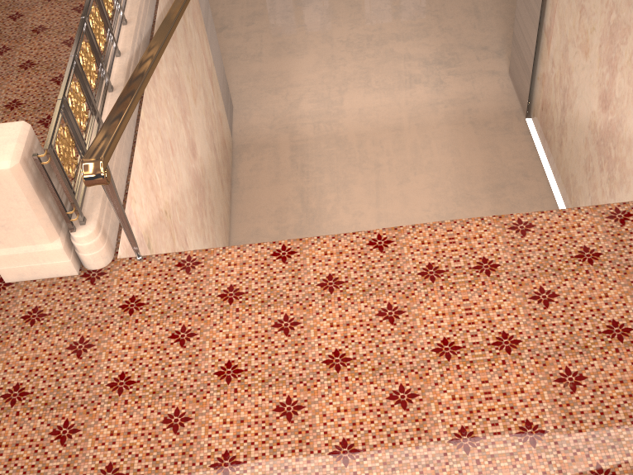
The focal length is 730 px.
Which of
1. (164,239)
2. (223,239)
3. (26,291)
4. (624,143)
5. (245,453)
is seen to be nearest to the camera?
(245,453)

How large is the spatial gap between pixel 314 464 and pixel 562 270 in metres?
1.76

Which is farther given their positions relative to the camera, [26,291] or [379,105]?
[379,105]

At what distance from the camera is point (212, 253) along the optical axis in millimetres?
4382

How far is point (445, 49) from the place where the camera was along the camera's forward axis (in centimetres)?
1123

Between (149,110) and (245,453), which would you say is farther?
(149,110)

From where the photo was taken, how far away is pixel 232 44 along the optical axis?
12.0m

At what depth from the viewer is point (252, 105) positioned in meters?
10.7

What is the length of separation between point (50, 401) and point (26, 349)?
0.41 metres

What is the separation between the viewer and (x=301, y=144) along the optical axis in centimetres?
998

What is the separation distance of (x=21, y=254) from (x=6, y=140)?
0.66 m

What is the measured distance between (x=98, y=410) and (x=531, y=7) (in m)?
7.60

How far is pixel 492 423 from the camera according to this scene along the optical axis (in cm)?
335

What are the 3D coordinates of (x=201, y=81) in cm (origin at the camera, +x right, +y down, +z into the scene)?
(-125, -167, 828)

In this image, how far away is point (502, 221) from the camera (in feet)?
14.1

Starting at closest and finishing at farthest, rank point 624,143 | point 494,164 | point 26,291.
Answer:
1. point 26,291
2. point 624,143
3. point 494,164

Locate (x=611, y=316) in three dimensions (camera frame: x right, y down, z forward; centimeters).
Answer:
(153, 41, 373)

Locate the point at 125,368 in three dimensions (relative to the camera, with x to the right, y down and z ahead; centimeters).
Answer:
(-102, 69, 383)

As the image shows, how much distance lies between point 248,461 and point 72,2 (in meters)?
4.97

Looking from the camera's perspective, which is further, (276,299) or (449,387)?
(276,299)

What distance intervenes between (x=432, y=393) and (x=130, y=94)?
8.66 ft

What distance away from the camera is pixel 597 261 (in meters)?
4.01

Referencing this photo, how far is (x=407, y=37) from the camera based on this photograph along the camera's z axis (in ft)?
37.9
